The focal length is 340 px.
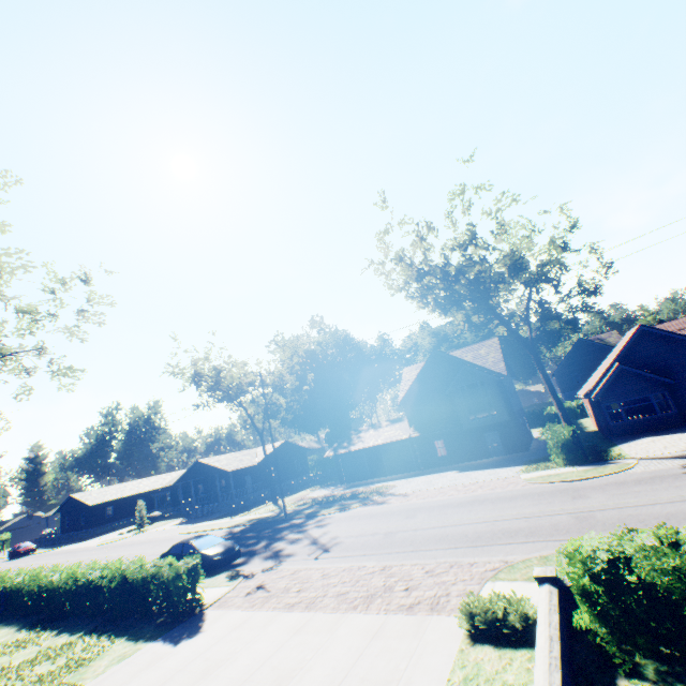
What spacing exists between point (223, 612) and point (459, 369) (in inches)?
1036

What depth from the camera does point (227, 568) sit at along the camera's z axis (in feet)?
55.8

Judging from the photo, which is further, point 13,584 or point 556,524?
point 13,584

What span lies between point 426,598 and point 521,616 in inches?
123

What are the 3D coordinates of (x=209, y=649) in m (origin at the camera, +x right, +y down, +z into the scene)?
(-3.83, 8.79, 9.85)

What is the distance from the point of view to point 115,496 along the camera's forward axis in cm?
5516

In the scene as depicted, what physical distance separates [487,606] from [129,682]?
9.61 meters

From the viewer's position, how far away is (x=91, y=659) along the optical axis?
10945 mm

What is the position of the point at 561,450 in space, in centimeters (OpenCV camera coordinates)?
(1340, 662, 2108)

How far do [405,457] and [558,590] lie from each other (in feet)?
96.6

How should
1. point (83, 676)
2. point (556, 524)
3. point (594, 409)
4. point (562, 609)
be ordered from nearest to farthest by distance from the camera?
1. point (562, 609)
2. point (83, 676)
3. point (556, 524)
4. point (594, 409)

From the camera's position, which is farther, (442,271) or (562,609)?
(442,271)

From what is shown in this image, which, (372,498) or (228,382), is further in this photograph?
(228,382)

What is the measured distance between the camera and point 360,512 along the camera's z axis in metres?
22.4

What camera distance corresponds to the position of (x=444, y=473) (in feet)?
97.5

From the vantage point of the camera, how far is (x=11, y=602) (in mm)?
18922

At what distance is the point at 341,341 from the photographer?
64.4 metres

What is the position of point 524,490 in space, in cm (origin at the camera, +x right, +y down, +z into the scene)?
(957, 776, 1806)

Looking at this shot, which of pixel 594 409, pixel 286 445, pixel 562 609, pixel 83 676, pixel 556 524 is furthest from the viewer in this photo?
pixel 286 445

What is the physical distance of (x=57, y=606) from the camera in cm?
1661

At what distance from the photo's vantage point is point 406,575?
37.3ft

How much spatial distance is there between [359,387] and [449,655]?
214 ft

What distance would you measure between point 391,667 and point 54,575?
19816 millimetres
